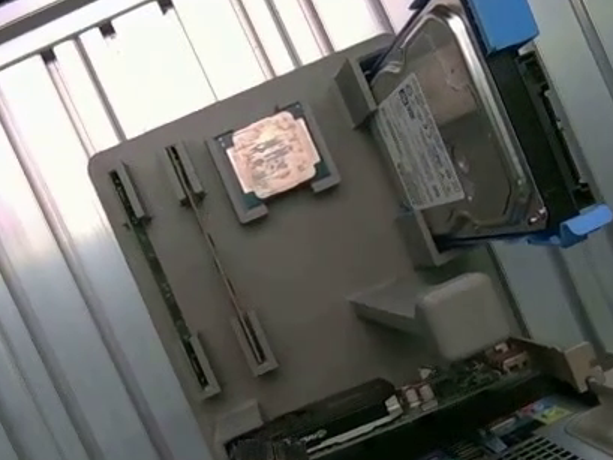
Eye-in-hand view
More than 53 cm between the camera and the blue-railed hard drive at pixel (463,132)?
no
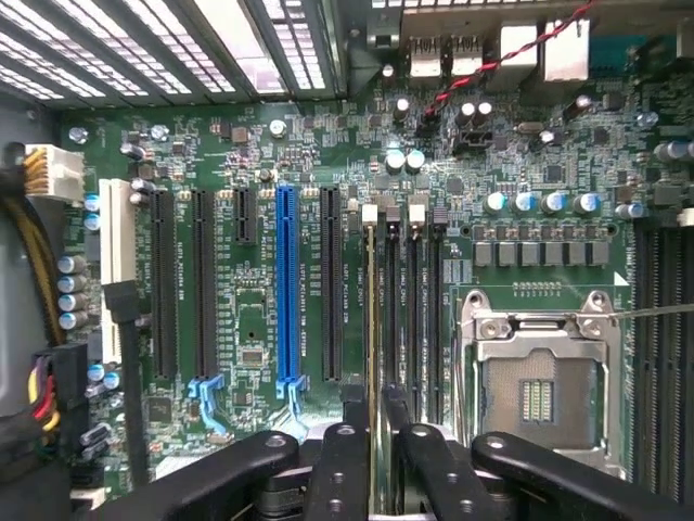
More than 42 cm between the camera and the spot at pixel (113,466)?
no
